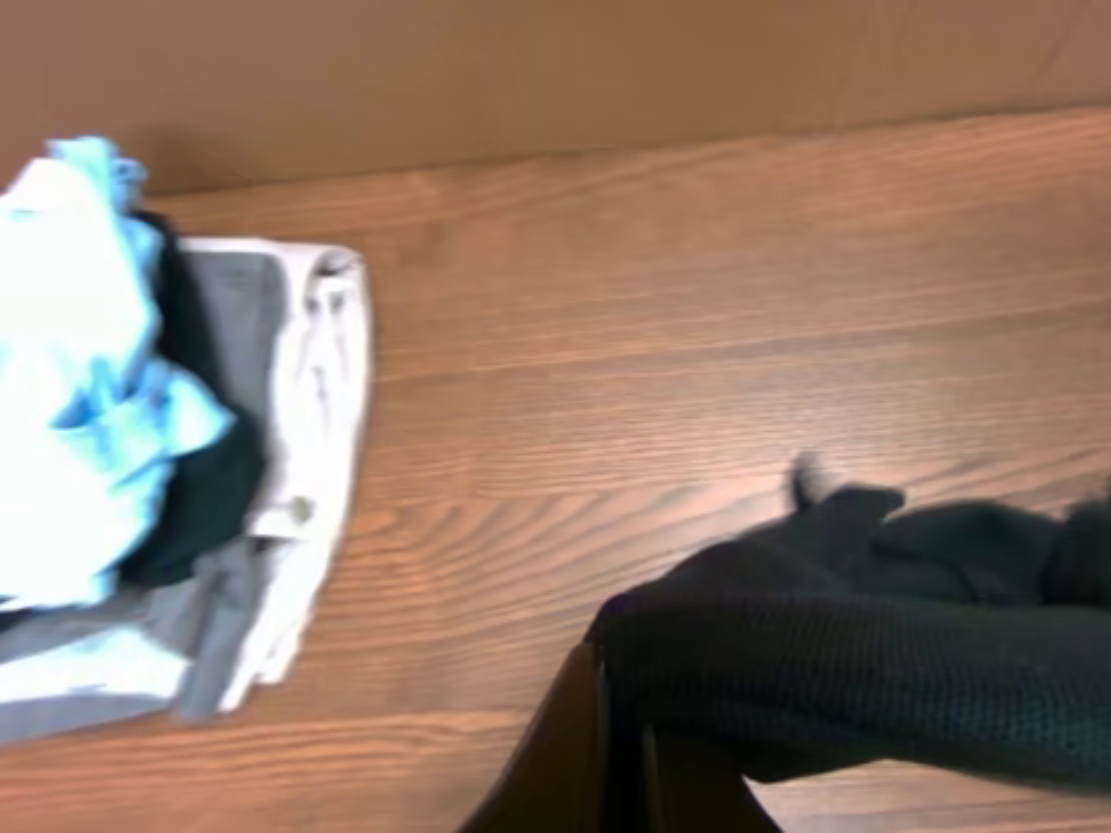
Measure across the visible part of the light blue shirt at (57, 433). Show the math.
True size ≈ 22.2 cm
Opposite edges: (57, 142), (57, 605)
Size in pixels = 605 - 142 = 463 px
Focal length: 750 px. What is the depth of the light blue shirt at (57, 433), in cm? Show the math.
Distance from the camera = focal length × true size / size in pixels = 750 × 22.2 / 463 = 36.0 cm
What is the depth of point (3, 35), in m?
0.407
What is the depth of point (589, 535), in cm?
46.6
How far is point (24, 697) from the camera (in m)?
0.405
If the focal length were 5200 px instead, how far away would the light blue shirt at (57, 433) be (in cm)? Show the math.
Distance from the camera = focal length × true size / size in pixels = 5200 × 22.2 / 463 = 249.3 cm
